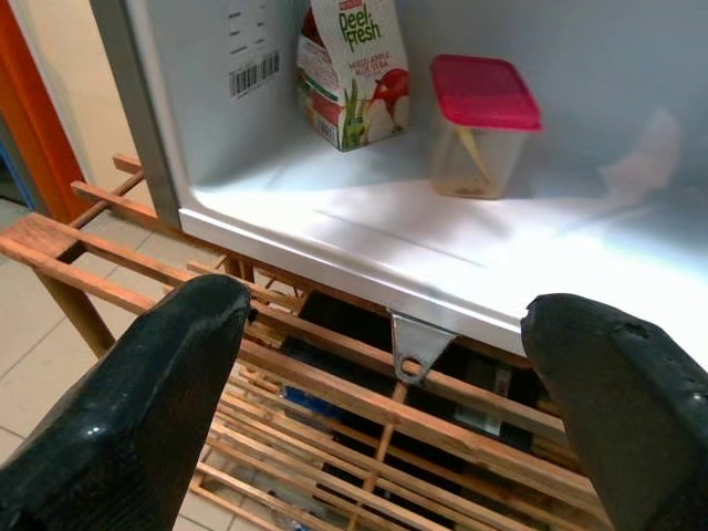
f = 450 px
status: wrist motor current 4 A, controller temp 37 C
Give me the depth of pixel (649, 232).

0.272 m

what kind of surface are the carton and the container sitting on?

Glossy white surface inside a white box or cabinet

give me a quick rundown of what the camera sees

A white open-fronted box or cabinet holds a Peel Fresh mixed apple aloe vera carton and a clear container with a pinkish-red lid. It rests on a wooden slatted rack, with some dark items visible below the slats and a tiled floor to the left. Two black gripper fingers are in the foreground.

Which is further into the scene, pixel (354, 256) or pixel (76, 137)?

Pixel (76, 137)

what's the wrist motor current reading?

4 A

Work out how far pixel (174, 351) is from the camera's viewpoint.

0.067 m

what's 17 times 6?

102

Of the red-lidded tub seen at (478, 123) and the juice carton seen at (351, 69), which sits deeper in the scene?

The juice carton

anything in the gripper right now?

No, the fingers are open with nothing between their tips.

